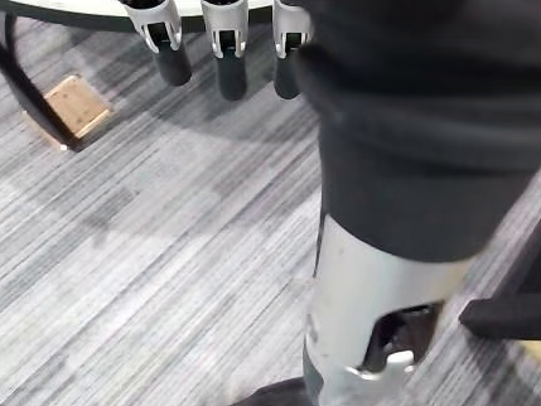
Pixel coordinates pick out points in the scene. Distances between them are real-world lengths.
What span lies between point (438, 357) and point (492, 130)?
0.59 metres

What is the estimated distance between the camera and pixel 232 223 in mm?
609

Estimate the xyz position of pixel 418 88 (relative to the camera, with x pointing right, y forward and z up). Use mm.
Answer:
(24, 62, 19)

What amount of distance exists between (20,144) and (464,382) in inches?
30.79

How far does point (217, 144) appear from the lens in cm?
64.9

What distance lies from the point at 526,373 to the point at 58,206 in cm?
74.5

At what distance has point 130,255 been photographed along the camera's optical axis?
1.938 feet

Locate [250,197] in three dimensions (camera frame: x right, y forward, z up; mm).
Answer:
(-33, 623, 10)

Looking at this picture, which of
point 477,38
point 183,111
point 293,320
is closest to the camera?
point 477,38

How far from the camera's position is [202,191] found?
624 millimetres

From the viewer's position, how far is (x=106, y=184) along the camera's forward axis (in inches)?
24.46

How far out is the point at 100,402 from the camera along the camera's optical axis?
0.54 metres

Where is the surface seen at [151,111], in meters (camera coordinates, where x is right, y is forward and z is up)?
(-0.208, 0.662, 0.161)

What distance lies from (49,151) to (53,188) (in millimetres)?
66

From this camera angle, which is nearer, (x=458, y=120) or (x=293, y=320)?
(x=458, y=120)

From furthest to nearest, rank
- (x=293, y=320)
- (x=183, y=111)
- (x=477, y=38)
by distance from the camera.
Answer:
(x=183, y=111)
(x=293, y=320)
(x=477, y=38)

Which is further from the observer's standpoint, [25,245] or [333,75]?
[25,245]

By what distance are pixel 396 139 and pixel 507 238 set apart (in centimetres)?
68.3

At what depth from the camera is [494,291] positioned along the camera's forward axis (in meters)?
0.61

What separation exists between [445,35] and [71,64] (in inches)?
30.40

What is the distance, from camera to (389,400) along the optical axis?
541 mm

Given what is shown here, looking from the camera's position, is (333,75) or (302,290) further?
(302,290)

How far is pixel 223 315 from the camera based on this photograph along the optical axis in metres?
0.57
